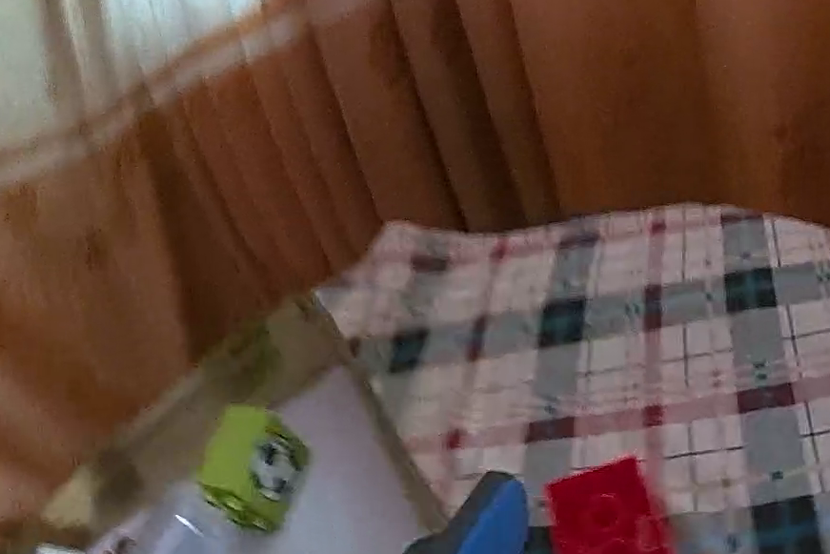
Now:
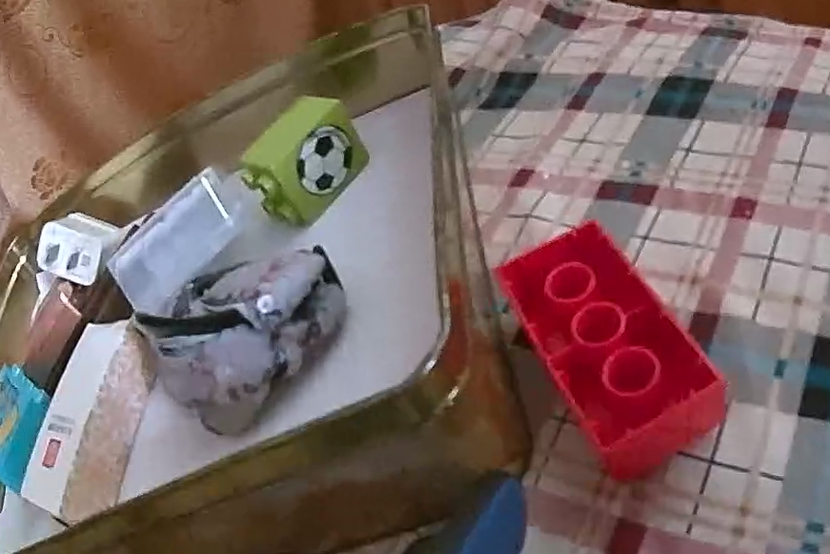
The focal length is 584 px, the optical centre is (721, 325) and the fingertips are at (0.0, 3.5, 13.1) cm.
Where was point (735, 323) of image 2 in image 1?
[684, 519]
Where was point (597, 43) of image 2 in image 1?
[470, 283]
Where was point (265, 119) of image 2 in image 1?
[201, 434]
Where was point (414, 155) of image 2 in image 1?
[351, 441]
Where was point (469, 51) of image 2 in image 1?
[357, 317]
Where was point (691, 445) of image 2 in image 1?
out of view
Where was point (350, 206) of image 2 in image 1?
[317, 507]
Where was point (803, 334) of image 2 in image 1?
[740, 508]
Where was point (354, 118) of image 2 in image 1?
[278, 411]
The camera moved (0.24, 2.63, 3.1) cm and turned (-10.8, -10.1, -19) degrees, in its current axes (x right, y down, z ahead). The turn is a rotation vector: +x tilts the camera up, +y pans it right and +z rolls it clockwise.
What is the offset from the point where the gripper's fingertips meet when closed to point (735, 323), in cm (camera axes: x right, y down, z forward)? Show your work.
Match in image 1: (684, 519)
Lens distortion: too large to triangulate
Depth by eye ≈ 15.8 cm
Right of the camera = (x - centre x) * depth / focal length = (735 - 721) * 15.8 / 584 = 0.4 cm
Down from the camera = (y - centre y) * depth / focal length = (323 - 325) * 15.8 / 584 = -0.1 cm
From the fingertips = (right, down, depth) - fingertips = (0.4, -0.1, 15.8) - (0.0, 3.5, 13.1) = (0.4, -3.6, 2.7) cm
Between the fingers? no
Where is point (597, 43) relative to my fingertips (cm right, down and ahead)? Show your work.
Match in image 1: (470, 283)
Lens distortion: too large to triangulate
Depth by eye ≈ 23.9 cm
Right of the camera ≈ -5.6 cm
Down from the camera ≈ -12.8 cm
From the fingertips = (right, down, depth) - fingertips = (-5.6, -12.8, 23.9) - (0.0, 3.5, 13.1) = (-5.6, -16.3, 10.8) cm
Between the fingers? no
